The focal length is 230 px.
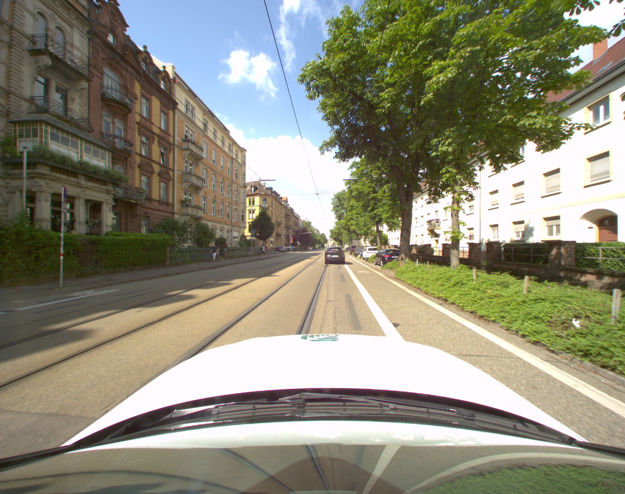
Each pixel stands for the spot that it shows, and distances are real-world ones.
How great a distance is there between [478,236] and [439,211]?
9284mm

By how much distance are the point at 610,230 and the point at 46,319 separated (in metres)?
23.1

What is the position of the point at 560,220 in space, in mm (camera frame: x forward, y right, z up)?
(14941, 15566, 1609)

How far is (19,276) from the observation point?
8737 mm

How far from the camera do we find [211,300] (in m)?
6.50

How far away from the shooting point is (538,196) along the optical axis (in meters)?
16.5

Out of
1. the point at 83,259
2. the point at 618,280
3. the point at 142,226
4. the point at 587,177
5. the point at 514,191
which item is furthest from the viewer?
the point at 142,226

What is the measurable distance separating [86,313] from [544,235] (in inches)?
927

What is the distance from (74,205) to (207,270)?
10.2 metres

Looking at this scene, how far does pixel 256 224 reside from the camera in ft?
158

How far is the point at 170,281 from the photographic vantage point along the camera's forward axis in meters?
10.2

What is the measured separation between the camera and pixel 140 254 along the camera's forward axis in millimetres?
14139

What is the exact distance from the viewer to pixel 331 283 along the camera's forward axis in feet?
31.1

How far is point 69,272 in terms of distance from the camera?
10.4m

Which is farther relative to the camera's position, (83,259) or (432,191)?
(432,191)

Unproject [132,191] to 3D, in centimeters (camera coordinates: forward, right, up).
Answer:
(2044, -1615, 468)

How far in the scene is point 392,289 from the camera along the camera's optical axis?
8.41m

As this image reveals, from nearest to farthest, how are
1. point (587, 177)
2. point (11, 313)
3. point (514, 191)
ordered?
point (11, 313)
point (587, 177)
point (514, 191)

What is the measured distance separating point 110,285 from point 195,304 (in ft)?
19.6

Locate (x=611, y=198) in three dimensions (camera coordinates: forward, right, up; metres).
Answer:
(12.10, 15.25, 2.41)

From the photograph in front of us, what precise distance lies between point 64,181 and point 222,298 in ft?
47.7

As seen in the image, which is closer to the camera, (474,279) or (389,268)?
(474,279)
